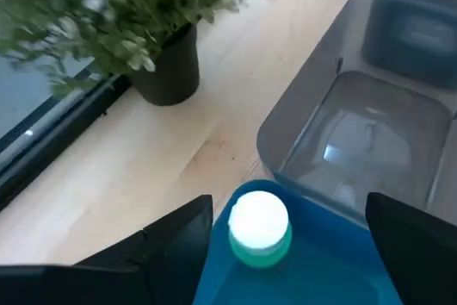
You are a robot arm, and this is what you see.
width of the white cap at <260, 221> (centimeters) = 2.6
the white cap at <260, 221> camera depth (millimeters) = 124
